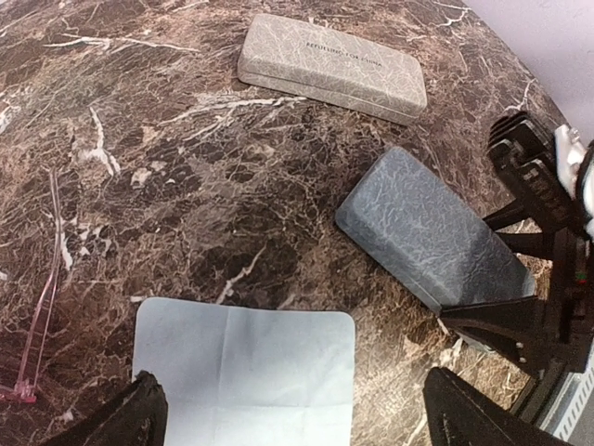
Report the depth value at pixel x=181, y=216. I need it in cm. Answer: Around 20.0 cm
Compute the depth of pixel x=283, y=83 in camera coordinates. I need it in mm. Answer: Around 238 mm
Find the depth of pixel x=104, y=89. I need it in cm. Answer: Around 21.8 cm
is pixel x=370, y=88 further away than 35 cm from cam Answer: No
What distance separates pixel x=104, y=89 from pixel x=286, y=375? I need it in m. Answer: Around 0.257 m
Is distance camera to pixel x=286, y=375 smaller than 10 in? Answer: Yes
